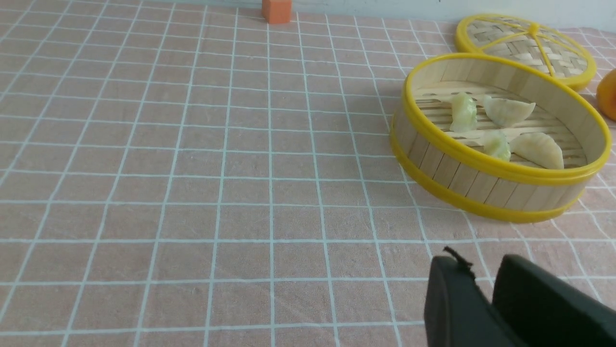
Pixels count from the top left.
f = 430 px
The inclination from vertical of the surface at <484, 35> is 79°.
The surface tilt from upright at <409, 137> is 1°.
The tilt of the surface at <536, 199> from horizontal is 89°.
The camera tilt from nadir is 47°.
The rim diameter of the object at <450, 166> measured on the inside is 8 in.
